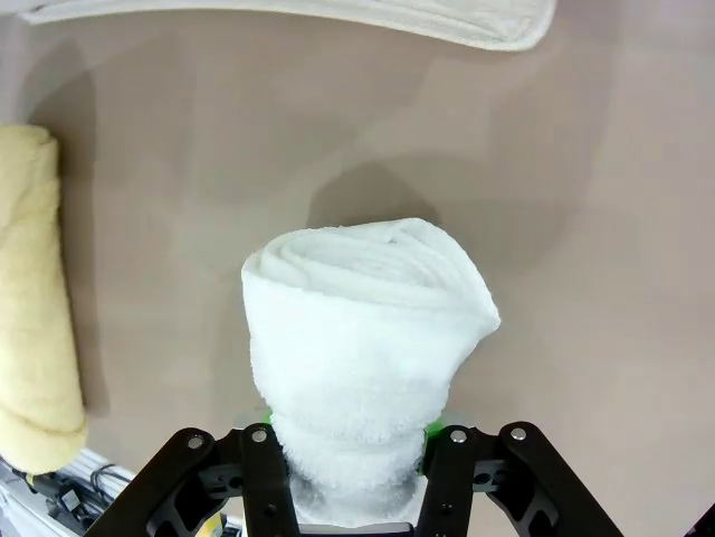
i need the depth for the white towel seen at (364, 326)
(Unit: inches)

Somewhere near 4 inches.

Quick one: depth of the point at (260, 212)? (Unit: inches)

Estimated at 7 inches.

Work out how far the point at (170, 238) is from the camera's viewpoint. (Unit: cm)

I'd say 18 centimetres.

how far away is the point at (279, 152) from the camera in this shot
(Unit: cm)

Approximately 16 centimetres.

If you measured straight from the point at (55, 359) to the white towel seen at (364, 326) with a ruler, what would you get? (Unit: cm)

Close to 20 centimetres.

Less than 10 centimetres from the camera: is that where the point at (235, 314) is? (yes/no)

No.

